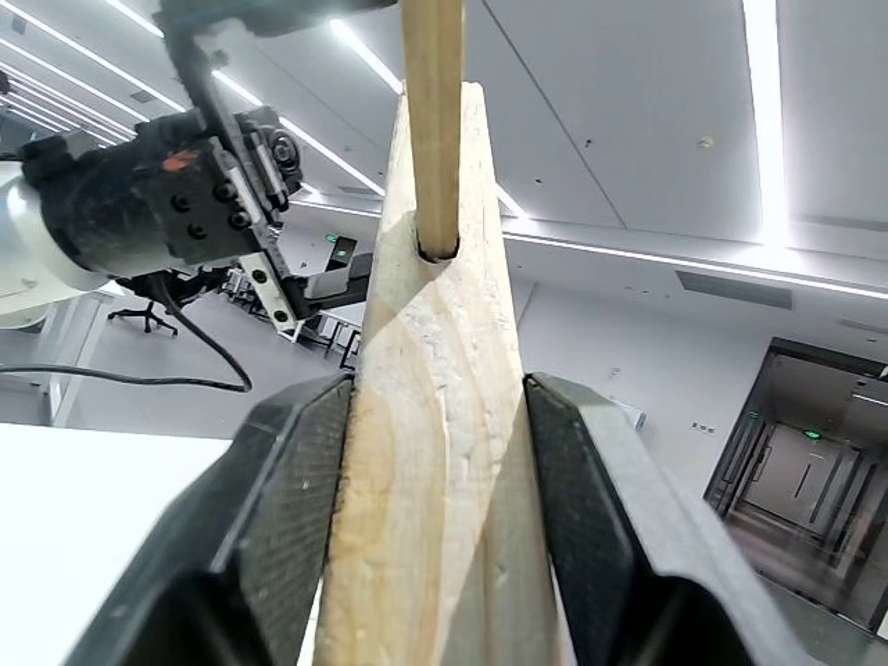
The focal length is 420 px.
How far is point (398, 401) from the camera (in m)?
0.091
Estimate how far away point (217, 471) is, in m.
0.060
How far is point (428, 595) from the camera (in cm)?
7.2
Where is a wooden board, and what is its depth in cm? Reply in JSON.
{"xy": [430, 21], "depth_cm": 7.5}
